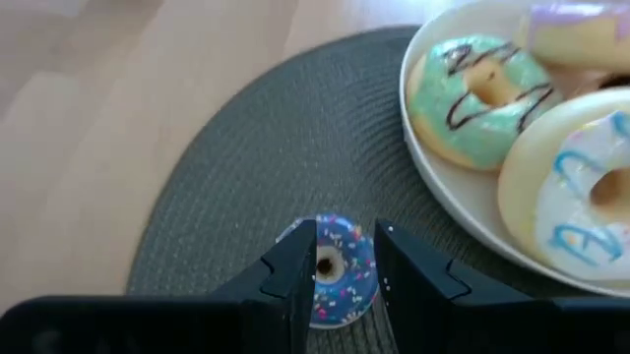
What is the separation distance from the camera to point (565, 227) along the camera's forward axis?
0.432ft

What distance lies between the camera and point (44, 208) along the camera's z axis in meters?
0.160

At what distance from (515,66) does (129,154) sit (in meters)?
0.220

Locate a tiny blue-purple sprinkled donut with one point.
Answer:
[339,277]

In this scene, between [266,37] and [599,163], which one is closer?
[599,163]

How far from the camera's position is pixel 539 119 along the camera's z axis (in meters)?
0.140

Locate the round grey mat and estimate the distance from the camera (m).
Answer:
(246, 168), 0.176 m

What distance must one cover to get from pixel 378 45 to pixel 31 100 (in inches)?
8.76

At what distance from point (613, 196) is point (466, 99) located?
0.248 ft

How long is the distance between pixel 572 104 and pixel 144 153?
0.210 m

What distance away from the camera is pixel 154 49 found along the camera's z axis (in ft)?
0.697

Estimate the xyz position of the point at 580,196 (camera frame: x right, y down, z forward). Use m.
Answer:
(0.108, 0.006, 0.129)

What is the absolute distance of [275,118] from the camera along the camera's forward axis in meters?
0.192

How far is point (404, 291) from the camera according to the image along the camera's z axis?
0.199 ft

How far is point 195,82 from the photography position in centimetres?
20.3

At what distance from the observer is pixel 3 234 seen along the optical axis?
153 millimetres

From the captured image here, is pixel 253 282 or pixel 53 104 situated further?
pixel 53 104

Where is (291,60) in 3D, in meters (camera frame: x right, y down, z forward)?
(-0.018, -0.081, 0.215)

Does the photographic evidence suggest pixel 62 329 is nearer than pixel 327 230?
Yes
